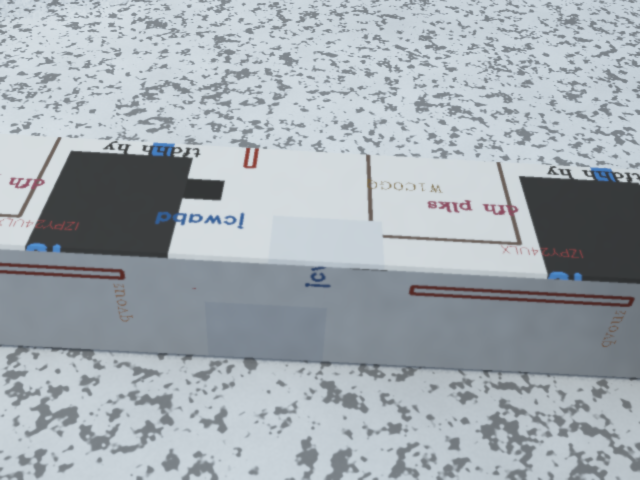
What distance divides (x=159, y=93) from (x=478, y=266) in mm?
163

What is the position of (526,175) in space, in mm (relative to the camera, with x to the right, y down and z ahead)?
(55, -17, 199)

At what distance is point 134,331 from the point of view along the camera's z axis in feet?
0.608

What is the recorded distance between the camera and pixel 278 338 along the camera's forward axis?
0.186m

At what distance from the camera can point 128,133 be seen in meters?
0.265

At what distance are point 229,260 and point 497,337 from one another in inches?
2.68

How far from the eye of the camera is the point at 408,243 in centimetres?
17.6

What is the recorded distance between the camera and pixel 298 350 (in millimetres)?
189

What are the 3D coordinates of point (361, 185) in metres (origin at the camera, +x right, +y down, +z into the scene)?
(0.011, -0.014, 0.192)

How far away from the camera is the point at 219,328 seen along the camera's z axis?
18.4 cm

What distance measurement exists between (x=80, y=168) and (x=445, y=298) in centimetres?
9.7

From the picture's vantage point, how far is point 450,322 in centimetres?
18.1

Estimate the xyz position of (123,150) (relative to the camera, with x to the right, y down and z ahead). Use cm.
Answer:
(-5.2, -2.4, 19.8)

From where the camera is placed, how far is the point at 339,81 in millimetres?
300

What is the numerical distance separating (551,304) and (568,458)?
3.6 cm

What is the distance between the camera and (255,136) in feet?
0.879

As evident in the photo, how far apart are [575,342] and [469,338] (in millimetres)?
26

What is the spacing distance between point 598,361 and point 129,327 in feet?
0.384
